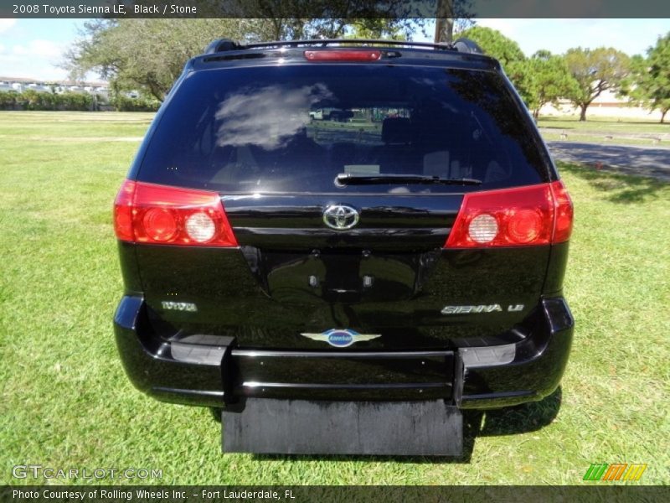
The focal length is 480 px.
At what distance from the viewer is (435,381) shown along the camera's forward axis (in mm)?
1932

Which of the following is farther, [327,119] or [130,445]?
[130,445]

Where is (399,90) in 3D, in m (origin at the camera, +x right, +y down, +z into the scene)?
(0.27, -0.67, 1.97)

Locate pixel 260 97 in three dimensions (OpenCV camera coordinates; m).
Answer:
(-0.30, -0.62, 1.92)

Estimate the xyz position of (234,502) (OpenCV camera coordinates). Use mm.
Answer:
(-443, 1102, 2088)

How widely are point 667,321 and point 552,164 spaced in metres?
2.64

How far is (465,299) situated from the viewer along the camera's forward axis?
182cm

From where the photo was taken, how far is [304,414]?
2082 millimetres

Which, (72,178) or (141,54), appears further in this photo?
(141,54)

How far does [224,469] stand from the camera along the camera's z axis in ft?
7.42

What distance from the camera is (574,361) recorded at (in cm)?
316

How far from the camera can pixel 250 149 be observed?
1843 millimetres

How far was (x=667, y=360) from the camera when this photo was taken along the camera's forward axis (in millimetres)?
3170

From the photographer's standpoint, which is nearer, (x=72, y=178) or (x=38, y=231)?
(x=38, y=231)

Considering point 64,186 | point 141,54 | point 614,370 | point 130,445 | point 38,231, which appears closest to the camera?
point 130,445

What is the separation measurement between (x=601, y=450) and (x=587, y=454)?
89mm

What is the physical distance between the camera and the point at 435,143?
1.88 meters

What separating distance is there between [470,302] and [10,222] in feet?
23.2

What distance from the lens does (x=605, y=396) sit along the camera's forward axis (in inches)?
110

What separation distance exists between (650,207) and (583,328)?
542 cm

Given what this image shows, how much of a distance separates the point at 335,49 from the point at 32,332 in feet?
10.0

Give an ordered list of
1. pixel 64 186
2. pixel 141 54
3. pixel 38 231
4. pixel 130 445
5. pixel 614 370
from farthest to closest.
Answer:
pixel 141 54, pixel 64 186, pixel 38 231, pixel 614 370, pixel 130 445

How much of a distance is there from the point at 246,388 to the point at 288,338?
29 cm
